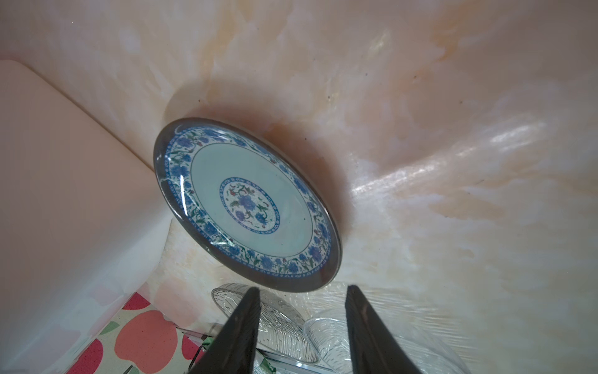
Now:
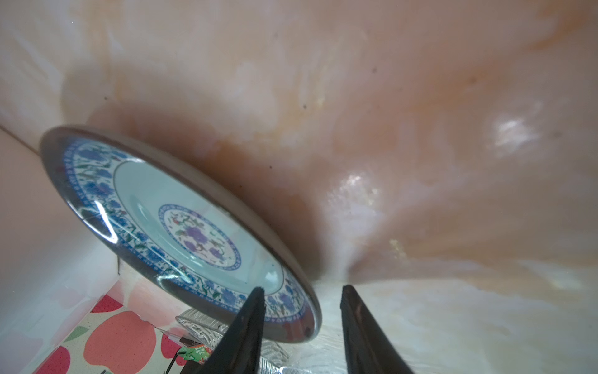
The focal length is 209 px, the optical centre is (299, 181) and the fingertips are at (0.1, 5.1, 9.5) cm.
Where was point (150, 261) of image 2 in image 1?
[206, 234]
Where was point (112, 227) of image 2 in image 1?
[184, 203]
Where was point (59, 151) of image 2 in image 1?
[168, 137]
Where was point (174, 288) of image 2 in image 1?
[223, 257]
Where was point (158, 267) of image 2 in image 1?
[211, 239]
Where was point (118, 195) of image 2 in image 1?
[191, 176]
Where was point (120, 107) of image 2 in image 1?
[208, 106]
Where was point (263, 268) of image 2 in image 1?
[296, 225]
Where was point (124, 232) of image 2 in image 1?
[190, 209]
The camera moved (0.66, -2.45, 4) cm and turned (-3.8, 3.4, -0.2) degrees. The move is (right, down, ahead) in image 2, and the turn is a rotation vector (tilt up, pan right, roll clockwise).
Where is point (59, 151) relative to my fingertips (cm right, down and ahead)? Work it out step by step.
Match in image 1: (168, 137)
Lens distortion: small
Without the rotation = (168, 137) rotated by (3.8, -3.4, 0.2) degrees = (148, 120)
Shift in x = 148 - 59 = 89 px
Pixels from centre = 148 - 299 = -151 px
Depth = (focal length * move right - pixels from centre * move ahead) / shift = (209 * 0.66 - (-151) * 4) / 89 = (137.94 - (-604)) / 89 = 741.94 / 89 = 8.3 cm
Right of the camera = (x - centre x) * depth / focal length = (59 - 299) * 8.3 / 209 = -9.5 cm
Down from the camera = (y - centre y) * depth / focal length = (151 - 181) * 8.3 / 209 = -1.2 cm
Offset = (right, down, depth) - fingertips = (-9.5, -1.2, 8.3) - (0.1, 5.1, 9.5) = (-9.6, -6.3, -1.2) cm
Between the fingers? no
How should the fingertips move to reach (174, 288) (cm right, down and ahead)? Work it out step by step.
Match in image 1: (223, 257)
Lens distortion: small
Without the rotation = (223, 257) rotated by (3.8, -3.4, 0.2) degrees = (210, 243)
Shift in y = 243 - 288 = -45 px
Pixels from centre = 243 - 181 = 62 px
Depth = (focal length * move down - pixels from centre * move ahead) / shift = (209 * (-2.45) - 62 * 4) / (-45) = (-512.05 - 248) / (-45) = -760.05 / (-45) = 16.9 cm
Right of the camera ≈ -10.1 cm
Down from the camera ≈ 8.0 cm
Offset = (right, down, depth) - fingertips = (-10.1, 8.0, 16.9) - (0.1, 5.1, 9.5) = (-10.2, 2.9, 7.4) cm
Between the fingers? no
